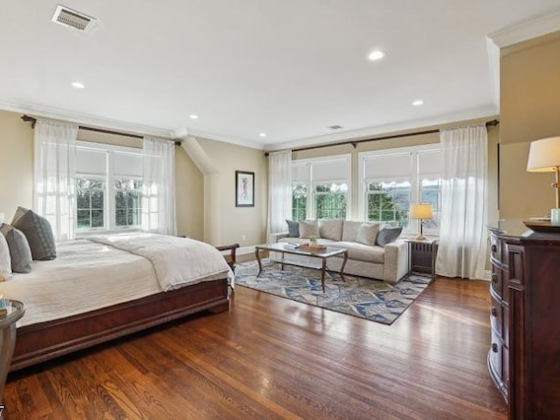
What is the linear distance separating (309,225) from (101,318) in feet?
13.9

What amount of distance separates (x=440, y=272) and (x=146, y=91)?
518 cm

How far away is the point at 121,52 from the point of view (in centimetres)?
279

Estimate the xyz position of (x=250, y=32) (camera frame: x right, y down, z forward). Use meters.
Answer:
(-0.25, -1.47, 2.51)

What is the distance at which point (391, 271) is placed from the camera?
4566 millimetres

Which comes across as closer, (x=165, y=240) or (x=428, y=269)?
(x=165, y=240)

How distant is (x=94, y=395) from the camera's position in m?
1.89

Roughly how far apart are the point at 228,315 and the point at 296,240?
109 inches

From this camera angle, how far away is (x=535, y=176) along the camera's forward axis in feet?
8.88

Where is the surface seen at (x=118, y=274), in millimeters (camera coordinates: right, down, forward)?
(-1411, 565, 2598)

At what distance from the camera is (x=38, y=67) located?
3040 mm

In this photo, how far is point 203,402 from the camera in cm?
186

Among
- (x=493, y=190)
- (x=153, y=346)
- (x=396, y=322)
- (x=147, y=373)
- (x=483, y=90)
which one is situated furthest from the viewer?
(x=493, y=190)

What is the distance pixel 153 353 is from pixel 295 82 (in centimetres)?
316

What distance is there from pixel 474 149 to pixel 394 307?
9.49ft

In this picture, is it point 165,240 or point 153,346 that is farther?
point 165,240

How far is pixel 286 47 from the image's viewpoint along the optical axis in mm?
2783

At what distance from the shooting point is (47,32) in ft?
7.92

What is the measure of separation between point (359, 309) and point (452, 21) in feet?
9.29

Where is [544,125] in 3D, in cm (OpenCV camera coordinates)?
(215, -69, 259)

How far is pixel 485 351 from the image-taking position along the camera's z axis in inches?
102

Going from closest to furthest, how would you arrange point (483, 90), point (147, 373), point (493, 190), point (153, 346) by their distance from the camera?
1. point (147, 373)
2. point (153, 346)
3. point (483, 90)
4. point (493, 190)
